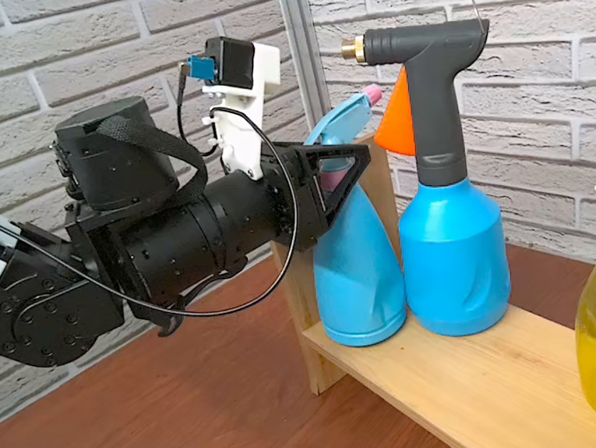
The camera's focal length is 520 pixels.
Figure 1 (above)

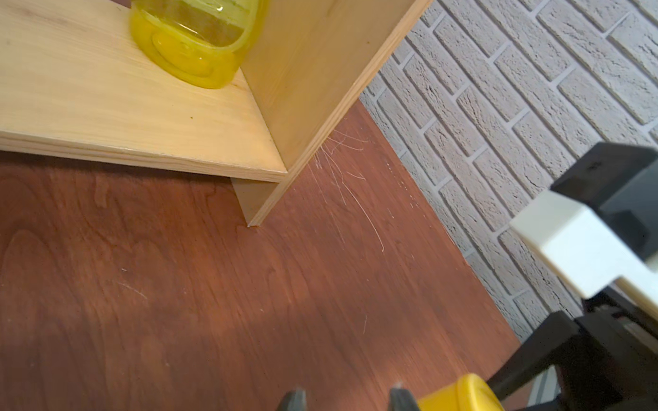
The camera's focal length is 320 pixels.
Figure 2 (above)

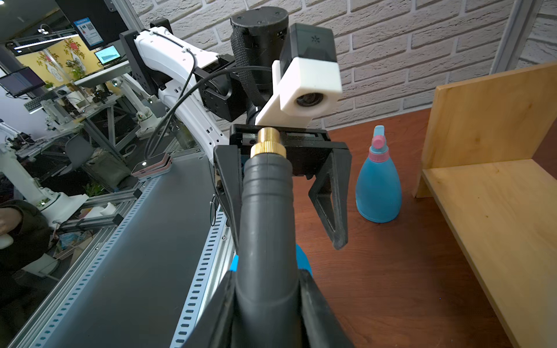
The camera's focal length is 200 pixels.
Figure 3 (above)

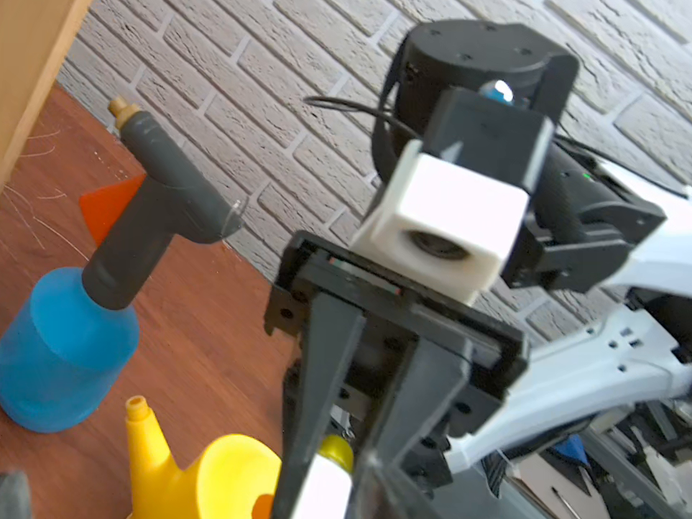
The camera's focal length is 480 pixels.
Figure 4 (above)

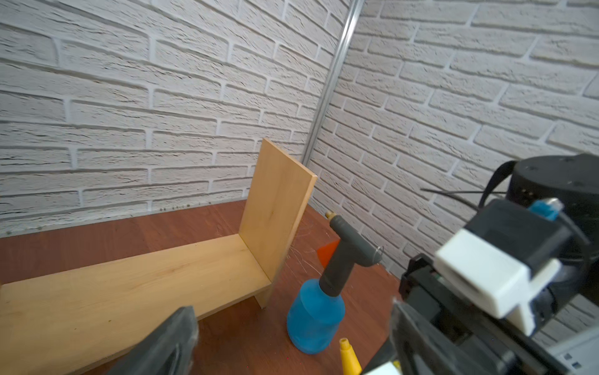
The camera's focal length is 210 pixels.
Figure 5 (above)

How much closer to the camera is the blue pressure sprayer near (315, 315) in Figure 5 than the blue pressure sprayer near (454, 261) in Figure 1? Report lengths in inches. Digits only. 2.3
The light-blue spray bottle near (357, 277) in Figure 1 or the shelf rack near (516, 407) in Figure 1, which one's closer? shelf rack
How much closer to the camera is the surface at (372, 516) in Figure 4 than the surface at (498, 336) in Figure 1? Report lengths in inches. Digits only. 13.5
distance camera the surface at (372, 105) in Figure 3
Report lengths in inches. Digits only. 27.5
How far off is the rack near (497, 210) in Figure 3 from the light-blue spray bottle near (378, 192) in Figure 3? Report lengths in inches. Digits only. 6.0
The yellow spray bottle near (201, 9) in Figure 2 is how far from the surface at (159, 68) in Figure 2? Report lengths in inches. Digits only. 2.2
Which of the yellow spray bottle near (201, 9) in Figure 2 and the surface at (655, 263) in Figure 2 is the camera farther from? yellow spray bottle near (201, 9) in Figure 2
